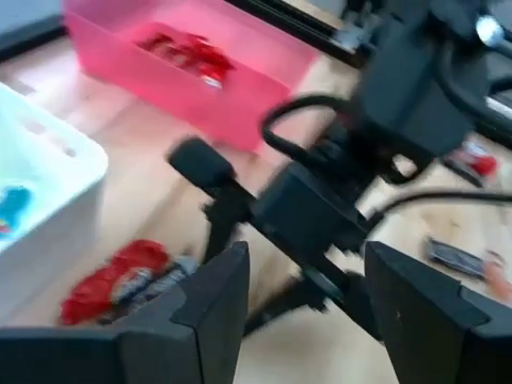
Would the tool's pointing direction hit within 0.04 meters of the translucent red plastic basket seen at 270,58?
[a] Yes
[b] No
b
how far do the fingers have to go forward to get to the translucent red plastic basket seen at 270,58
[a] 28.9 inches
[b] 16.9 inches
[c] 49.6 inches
b
